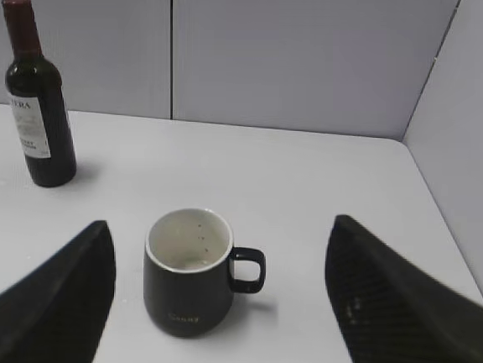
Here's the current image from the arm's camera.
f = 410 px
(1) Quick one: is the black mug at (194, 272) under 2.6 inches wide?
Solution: no
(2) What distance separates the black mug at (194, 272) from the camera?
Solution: 13.2 inches
